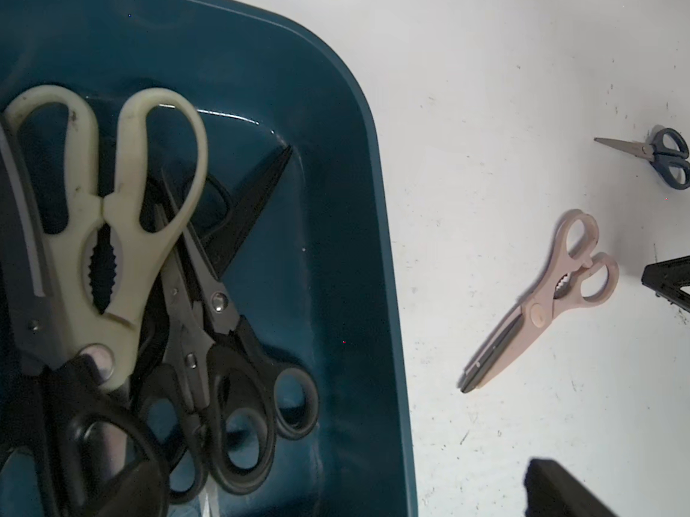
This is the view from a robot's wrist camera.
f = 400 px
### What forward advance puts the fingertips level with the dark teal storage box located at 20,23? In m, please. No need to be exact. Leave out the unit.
0.10

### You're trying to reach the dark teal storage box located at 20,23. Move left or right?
left

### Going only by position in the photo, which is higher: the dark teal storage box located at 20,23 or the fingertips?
the dark teal storage box located at 20,23

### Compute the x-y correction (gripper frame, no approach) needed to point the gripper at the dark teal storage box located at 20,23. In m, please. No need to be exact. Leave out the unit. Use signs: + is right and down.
(-0.12, -0.09)

